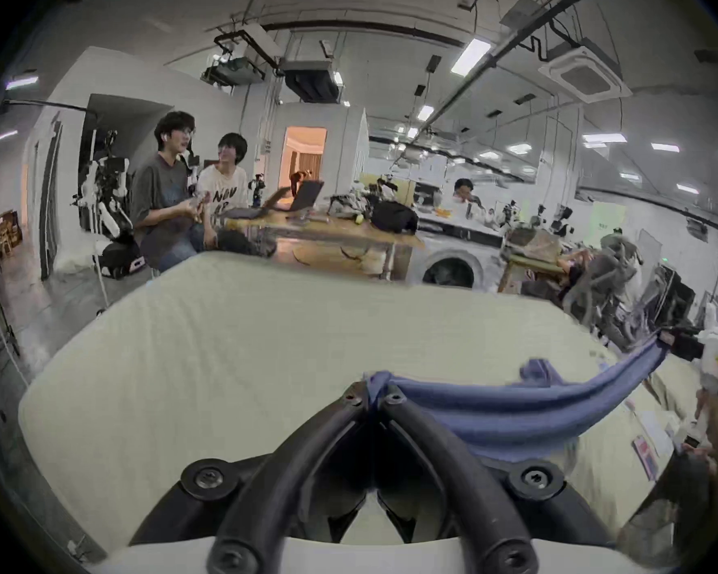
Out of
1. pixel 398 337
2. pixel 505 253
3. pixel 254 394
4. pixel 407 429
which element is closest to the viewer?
pixel 407 429

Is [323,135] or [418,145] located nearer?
[323,135]

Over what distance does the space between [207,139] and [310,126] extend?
2616mm

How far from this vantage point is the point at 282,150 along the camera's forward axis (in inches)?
204.10

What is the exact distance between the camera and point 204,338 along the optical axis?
1.550 ft

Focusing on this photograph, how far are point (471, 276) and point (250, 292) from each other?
126.9cm

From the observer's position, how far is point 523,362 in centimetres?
55.8

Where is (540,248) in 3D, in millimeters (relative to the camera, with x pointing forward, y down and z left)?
(1277, -266, -1264)

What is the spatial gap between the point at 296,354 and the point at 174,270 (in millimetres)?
676

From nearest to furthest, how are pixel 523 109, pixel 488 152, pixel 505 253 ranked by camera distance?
pixel 505 253
pixel 523 109
pixel 488 152

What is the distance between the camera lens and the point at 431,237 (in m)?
1.261

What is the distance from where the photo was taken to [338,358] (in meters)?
0.514

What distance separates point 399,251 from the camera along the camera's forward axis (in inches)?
53.50

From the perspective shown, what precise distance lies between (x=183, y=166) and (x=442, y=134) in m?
7.951

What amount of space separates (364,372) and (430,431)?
43.9 cm

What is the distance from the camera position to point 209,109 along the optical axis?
3310 mm

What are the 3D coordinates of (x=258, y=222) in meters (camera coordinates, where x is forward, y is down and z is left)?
(0.993, -0.300, 0.471)

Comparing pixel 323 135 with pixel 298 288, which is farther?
pixel 323 135

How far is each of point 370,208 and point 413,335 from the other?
0.998 metres

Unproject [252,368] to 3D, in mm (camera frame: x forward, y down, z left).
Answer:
(432, 170, 221)

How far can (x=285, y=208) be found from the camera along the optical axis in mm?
1314

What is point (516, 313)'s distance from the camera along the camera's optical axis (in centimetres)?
87.8

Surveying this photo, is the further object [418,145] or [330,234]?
[418,145]
